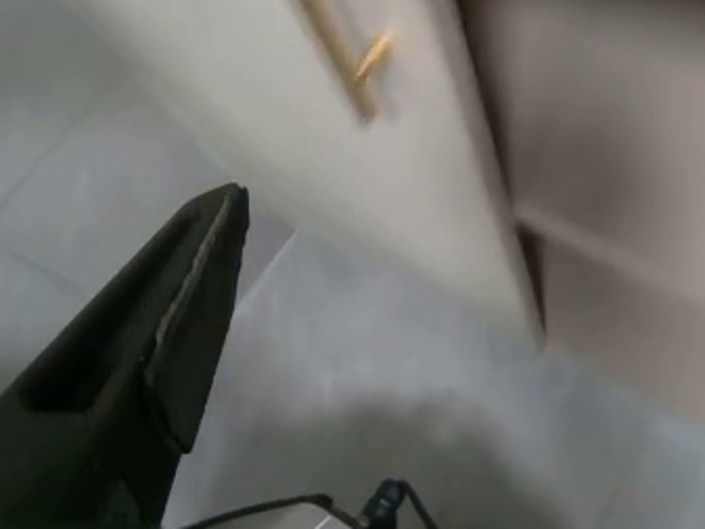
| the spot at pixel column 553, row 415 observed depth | 78.1 cm |
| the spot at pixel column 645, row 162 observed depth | 46.3 cm |
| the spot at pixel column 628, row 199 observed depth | 46.0 cm |
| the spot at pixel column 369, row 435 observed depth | 86.6 cm |
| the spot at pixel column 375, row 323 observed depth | 91.1 cm |
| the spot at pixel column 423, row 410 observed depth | 84.8 cm |
